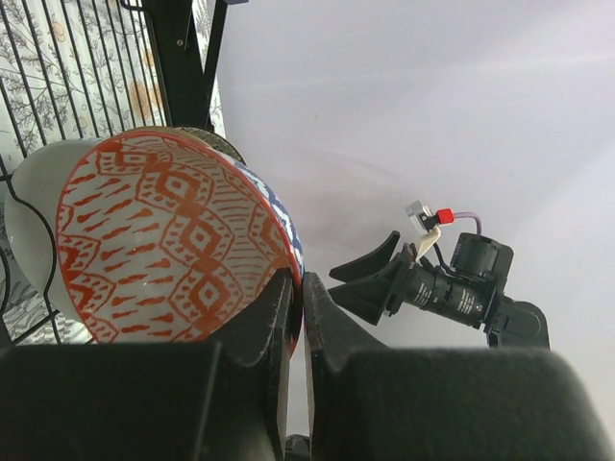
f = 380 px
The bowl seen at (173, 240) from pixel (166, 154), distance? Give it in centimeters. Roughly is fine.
~5 cm
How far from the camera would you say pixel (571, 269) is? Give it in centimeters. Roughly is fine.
~66 cm
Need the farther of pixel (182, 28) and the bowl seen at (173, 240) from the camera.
pixel (182, 28)
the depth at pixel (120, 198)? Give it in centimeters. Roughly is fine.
~16 cm
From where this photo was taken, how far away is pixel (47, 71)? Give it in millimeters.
~271 mm
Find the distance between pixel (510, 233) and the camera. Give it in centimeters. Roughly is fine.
~65 cm
